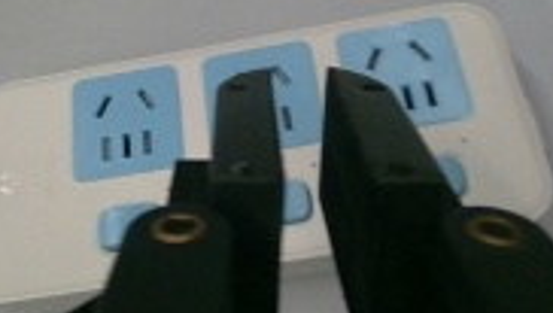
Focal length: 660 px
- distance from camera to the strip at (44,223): 0.19 meters
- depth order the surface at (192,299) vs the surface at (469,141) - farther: the surface at (469,141)
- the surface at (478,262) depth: 0.07 meters
